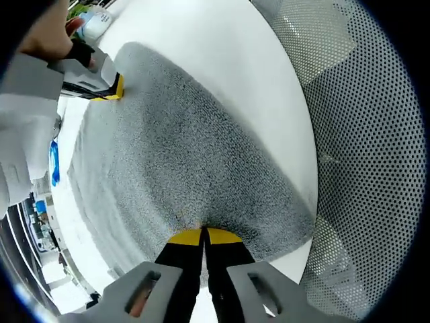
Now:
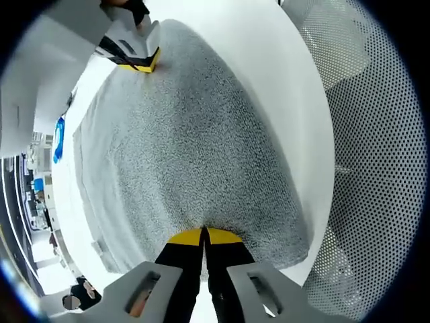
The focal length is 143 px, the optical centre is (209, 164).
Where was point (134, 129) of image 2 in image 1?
[120, 153]
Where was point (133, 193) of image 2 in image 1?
[131, 212]
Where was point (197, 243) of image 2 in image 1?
on the gripper
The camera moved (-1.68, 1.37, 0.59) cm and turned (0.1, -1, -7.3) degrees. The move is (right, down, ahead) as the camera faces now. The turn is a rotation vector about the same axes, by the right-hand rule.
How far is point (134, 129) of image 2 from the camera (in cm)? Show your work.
Same point in image 1: (120, 153)
Lens distortion: too large to triangulate
Depth ≈ 14.6 cm
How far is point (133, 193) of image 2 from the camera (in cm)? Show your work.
Same point in image 1: (131, 212)
Lens distortion: too large to triangulate
Depth ≈ 14.6 cm
